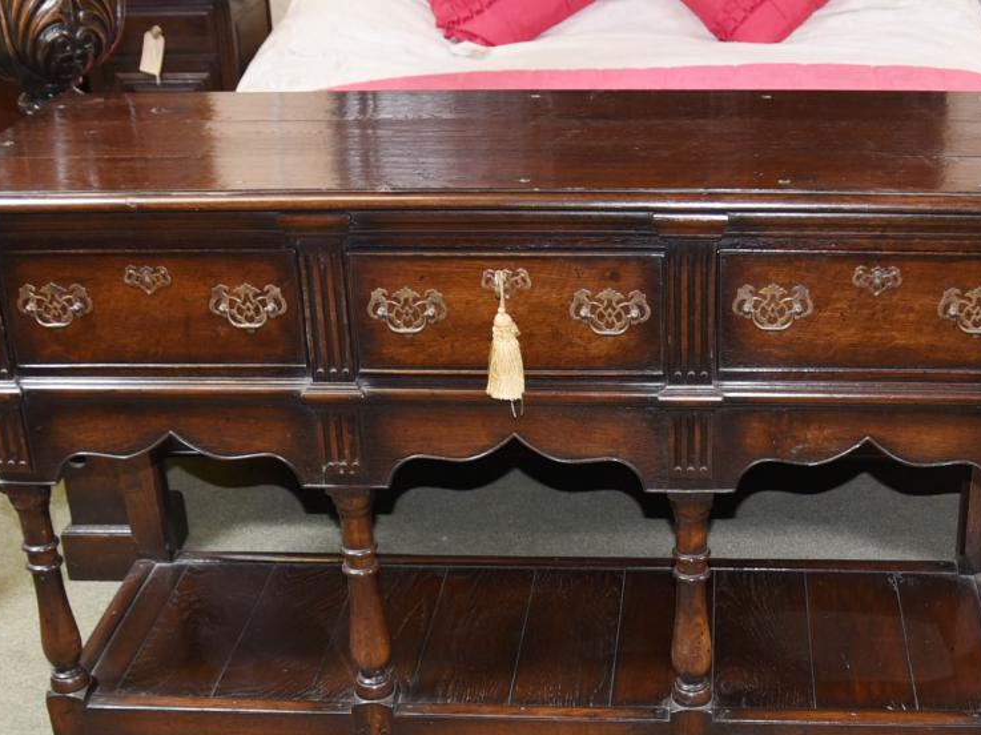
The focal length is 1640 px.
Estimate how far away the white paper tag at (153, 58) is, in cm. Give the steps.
Opposite edges: (157, 24), (151, 78)
Physical span ≈ 12.7 cm
Apparent span = √((157 - 151)² + (78 - 24)²) = 54 px
Depth = focal length × physical span / apparent span = 1640 × 12.7 / 54 = 385.7 cm
